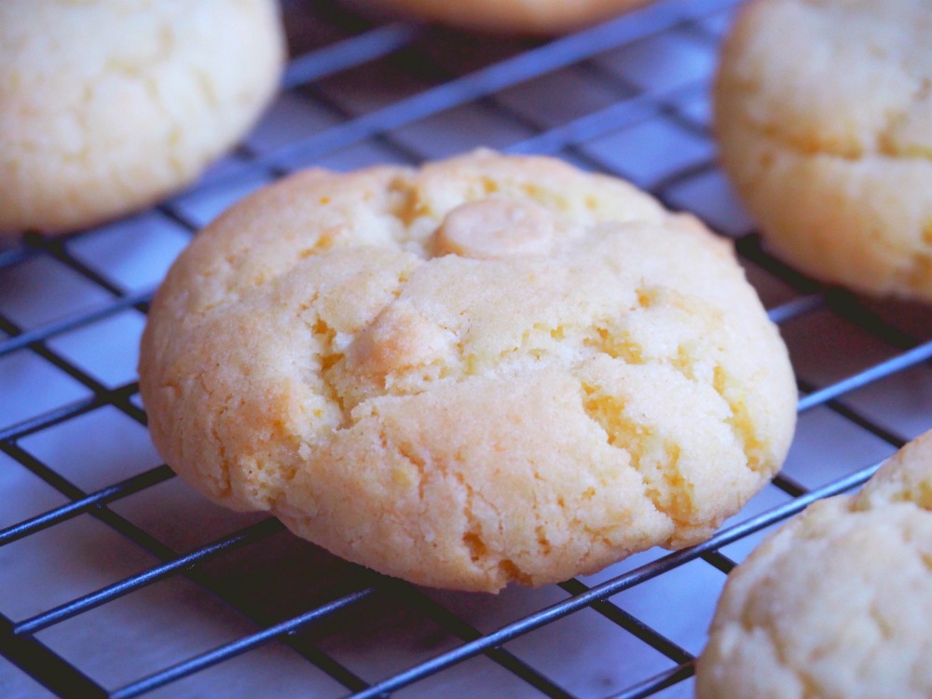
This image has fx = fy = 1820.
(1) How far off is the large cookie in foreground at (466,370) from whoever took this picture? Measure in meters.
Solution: 0.190 m.
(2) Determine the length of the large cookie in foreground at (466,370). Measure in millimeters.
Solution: 69 mm.
